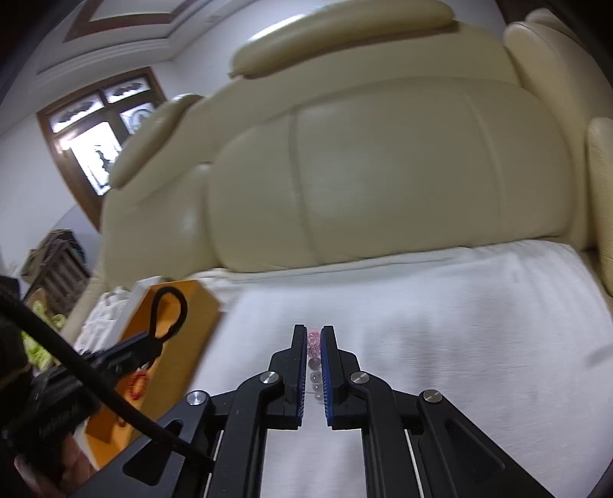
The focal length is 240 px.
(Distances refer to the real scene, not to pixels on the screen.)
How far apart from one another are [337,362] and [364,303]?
0.198 m

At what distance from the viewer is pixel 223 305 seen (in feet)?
1.230

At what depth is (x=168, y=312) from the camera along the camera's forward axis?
419mm

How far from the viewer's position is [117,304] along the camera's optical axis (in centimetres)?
55.5

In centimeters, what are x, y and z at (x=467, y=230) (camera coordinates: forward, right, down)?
(26.5, 21.2, -5.3)

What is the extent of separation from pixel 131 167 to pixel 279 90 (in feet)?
1.953

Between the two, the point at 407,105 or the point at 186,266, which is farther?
the point at 186,266

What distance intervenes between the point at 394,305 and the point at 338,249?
0.371ft

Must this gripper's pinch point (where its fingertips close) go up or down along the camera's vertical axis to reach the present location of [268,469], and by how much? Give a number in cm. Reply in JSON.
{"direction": "down", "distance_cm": 15.5}

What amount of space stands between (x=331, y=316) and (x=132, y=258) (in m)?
0.633

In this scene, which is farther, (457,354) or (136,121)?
(136,121)

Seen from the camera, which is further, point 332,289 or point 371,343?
point 332,289

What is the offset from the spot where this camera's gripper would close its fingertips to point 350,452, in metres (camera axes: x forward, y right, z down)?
(0.028, 0.034, 0.122)

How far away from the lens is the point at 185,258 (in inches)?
18.86

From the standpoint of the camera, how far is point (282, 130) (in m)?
0.330

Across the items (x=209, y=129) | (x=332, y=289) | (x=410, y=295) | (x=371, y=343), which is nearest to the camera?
(x=371, y=343)

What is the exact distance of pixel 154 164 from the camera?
1.830ft

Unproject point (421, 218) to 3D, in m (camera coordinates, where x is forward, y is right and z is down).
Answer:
(0.278, 0.144, -0.067)

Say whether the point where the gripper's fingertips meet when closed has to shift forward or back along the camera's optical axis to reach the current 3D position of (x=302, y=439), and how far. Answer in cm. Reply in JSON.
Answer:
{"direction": "forward", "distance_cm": 5.1}

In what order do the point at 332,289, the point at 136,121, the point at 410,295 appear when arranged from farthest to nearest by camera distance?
the point at 136,121
the point at 332,289
the point at 410,295

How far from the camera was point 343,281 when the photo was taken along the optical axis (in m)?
0.316

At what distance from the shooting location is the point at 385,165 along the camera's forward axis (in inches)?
10.73

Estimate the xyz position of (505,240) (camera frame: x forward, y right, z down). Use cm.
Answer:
(25.3, 28.4, -4.3)

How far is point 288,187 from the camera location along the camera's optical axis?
32.8 centimetres

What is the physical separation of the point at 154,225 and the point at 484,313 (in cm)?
68.5

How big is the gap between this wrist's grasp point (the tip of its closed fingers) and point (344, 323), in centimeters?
14.4

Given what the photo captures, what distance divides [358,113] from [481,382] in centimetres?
35.7
